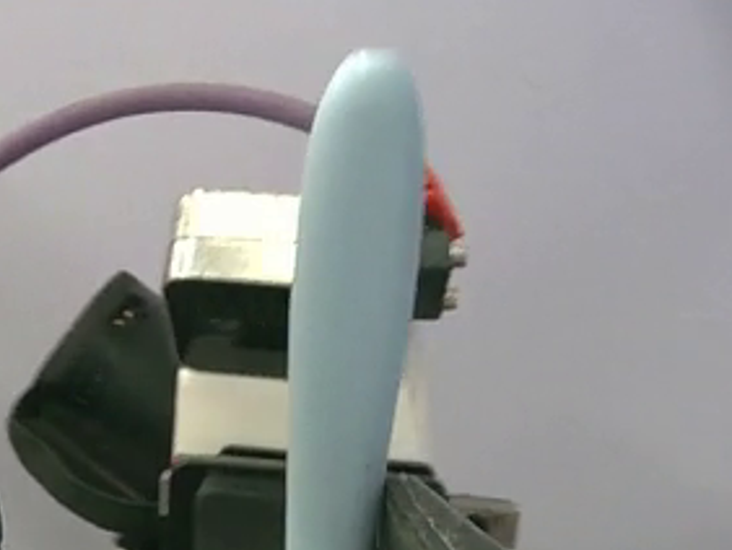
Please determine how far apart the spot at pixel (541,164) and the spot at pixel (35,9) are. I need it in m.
0.307m

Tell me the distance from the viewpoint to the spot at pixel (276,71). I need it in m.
0.597m

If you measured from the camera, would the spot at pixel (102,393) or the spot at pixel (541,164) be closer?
the spot at pixel (102,393)

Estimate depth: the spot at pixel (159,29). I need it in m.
0.586m

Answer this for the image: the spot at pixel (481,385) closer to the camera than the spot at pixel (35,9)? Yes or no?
no

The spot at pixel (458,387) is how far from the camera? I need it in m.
0.671m

